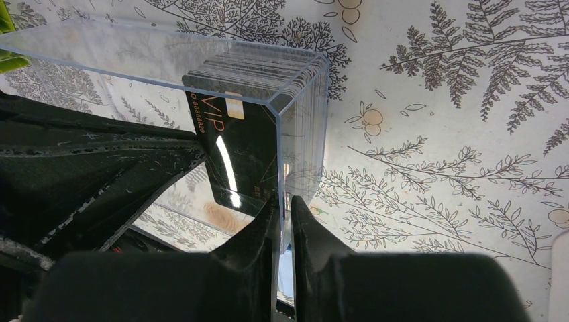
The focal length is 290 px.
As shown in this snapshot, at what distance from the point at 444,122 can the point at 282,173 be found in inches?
3.28

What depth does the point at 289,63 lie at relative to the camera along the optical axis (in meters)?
0.14

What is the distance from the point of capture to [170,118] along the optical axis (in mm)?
231

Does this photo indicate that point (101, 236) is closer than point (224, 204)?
Yes

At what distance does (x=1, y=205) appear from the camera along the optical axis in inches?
4.22

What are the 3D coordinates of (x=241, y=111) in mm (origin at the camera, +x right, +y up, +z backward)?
(-20, 23, -128)

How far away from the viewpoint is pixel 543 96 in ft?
0.39

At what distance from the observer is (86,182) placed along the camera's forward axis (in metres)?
0.12

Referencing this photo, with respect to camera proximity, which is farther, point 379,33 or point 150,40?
point 150,40

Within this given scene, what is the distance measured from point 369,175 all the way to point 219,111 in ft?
0.33

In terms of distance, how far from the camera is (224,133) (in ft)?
0.46

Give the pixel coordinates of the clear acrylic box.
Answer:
(134, 60)

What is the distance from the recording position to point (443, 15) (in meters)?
0.12

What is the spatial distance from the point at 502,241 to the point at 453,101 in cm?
9.5

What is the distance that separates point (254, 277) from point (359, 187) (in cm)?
14.1

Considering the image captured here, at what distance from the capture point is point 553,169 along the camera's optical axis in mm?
133

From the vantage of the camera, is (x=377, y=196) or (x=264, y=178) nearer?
(x=264, y=178)

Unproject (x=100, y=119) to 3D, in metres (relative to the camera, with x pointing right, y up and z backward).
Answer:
(-0.083, 0.020, -0.129)
